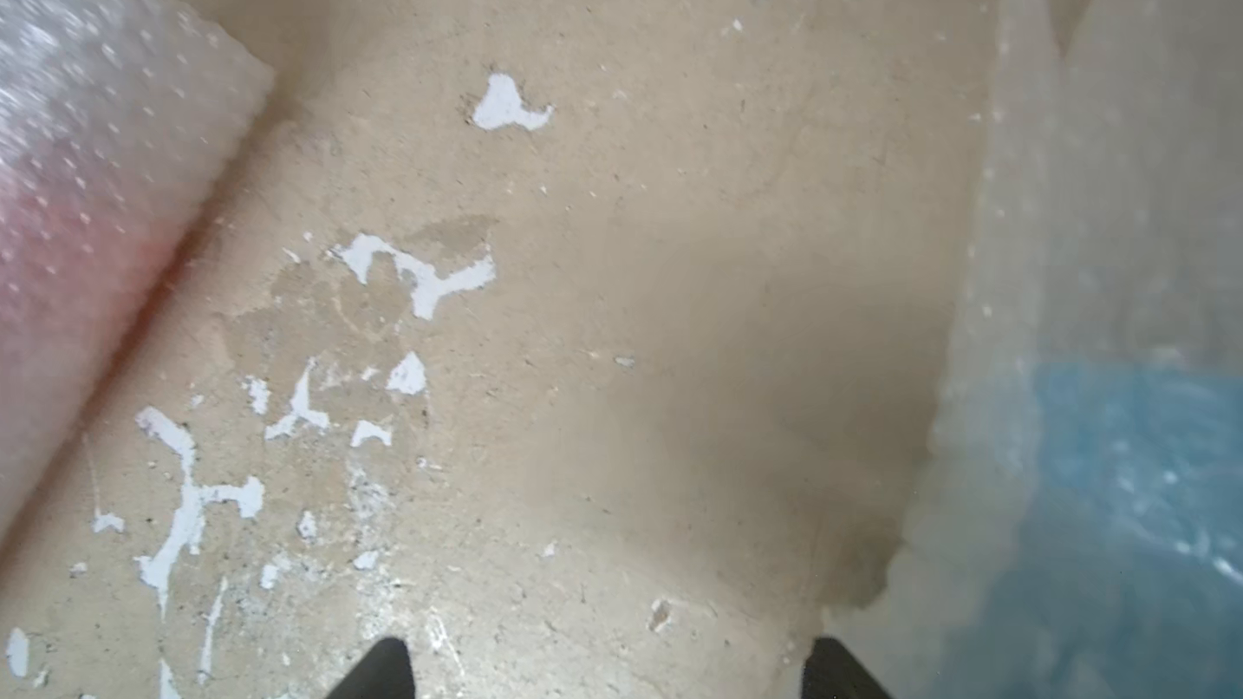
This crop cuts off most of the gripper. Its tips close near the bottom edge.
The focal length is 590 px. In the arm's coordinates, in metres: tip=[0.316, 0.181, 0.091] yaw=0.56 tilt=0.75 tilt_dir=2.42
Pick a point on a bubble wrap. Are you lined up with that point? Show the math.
Bubble wrap: at (31, 112)
Where the gripper would land if it went straight down: (675, 597)
Error right in the image: about -0.181 m
Error up in the image: about 0.130 m
Image right, in the arm's axes = (cos(yaw), sin(yaw)) = (cos(0.56), sin(0.56)) = (0.847, 0.531)
Image up, in the arm's axes = (-sin(yaw), cos(yaw)) = (-0.531, 0.847)
Move = error right * image right + error up * image up = -0.181 * (0.847, 0.531) + 0.130 * (-0.531, 0.847) = (-0.222, 0.014) m
Target = tip + move = (0.316, 0.181) + (-0.222, 0.014) = (0.094, 0.195) m
Length of the move = sqrt((-0.222)^2 + 0.014^2) = 0.222 m
Lined up (within 0.02 m)? 0.222 >= 0.02, so no
